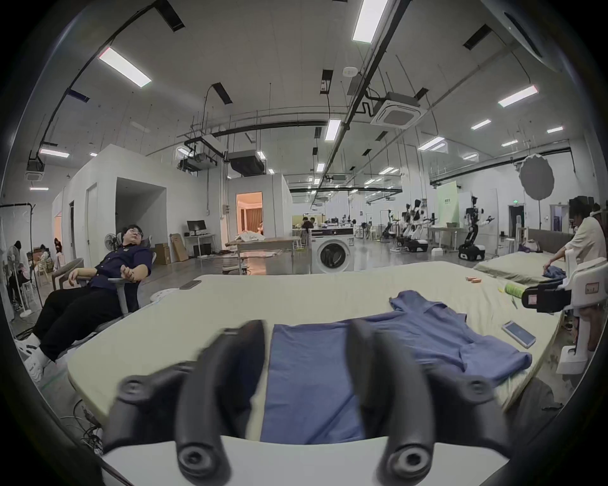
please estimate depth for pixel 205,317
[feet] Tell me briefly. Measured from the camera, pixel 205,317 is 2.0 ft away.
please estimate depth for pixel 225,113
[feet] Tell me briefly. Measured from the camera, pixel 225,113 is 16.7 ft away.
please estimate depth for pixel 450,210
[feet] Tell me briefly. Measured from the camera, pixel 450,210 is 14.1 ft away.
